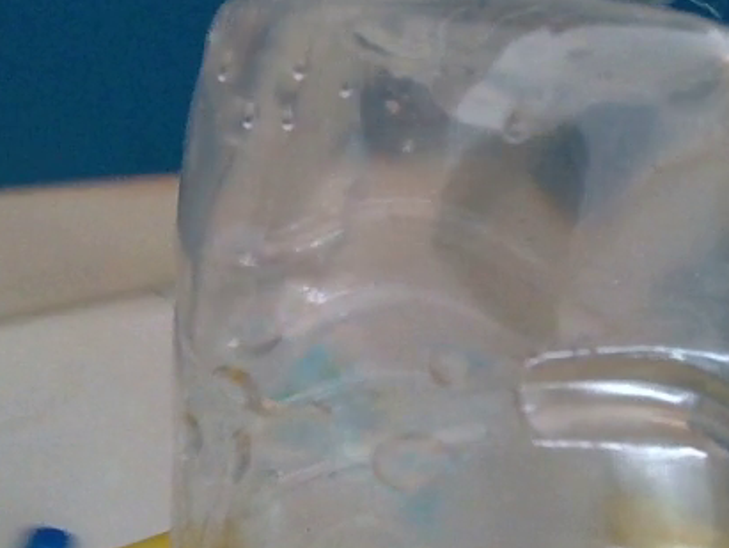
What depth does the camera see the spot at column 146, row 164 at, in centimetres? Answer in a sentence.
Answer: The camera sees the spot at column 146, row 164 at a depth of 51.9 centimetres.
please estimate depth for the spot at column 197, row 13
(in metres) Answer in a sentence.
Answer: In camera coordinates, the spot at column 197, row 13 has a depth of 0.439 metres.
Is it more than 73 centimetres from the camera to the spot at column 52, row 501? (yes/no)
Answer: No
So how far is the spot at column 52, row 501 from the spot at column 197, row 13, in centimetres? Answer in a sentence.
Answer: In the real scene, the spot at column 52, row 501 and the spot at column 197, row 13 are separated by 33.5 centimetres, point to point.
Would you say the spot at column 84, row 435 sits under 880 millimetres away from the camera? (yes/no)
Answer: Yes
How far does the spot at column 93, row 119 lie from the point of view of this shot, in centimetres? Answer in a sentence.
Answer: In this image, the depth of the spot at column 93, row 119 is roughly 46.0 centimetres.
